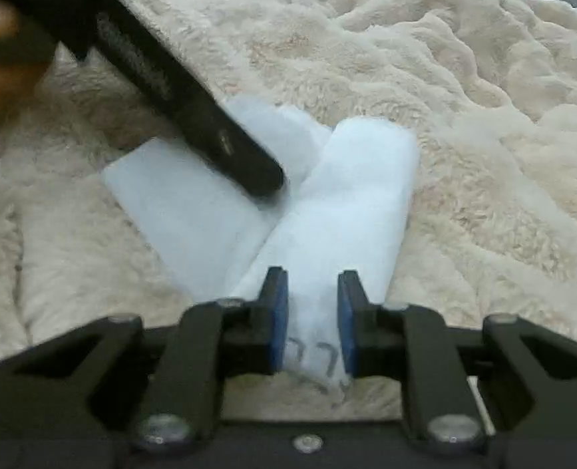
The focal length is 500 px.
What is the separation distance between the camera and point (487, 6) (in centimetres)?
69.5

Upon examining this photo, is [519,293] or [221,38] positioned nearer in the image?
[519,293]

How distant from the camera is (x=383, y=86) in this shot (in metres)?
0.339

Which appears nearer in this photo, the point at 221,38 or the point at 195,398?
the point at 195,398

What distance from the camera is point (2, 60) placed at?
175mm

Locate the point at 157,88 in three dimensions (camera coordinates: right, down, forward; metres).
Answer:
(-0.046, -0.050, 0.163)

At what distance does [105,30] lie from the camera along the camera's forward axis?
0.480ft

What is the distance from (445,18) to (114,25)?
687 mm

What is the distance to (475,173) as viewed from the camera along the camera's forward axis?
0.266 meters

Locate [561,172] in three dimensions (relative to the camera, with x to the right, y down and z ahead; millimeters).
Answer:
(259, -53, 419)

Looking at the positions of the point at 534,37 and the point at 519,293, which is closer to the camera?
the point at 519,293

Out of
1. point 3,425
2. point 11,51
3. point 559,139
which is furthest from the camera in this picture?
point 559,139

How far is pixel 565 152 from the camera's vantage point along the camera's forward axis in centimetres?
44.7

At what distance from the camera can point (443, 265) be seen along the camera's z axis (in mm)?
205

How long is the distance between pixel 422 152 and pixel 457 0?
1.883 ft

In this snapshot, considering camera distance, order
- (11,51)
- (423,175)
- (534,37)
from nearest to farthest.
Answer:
(11,51)
(423,175)
(534,37)

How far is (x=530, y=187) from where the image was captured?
0.261 m

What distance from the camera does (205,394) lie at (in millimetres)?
70

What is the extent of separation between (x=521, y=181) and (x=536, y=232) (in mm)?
49

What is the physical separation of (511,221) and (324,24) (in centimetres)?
25.9

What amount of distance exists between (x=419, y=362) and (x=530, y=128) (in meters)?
0.524

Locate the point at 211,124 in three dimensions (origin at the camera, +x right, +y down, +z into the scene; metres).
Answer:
(-0.029, -0.042, 0.185)

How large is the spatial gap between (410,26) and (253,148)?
60.3cm
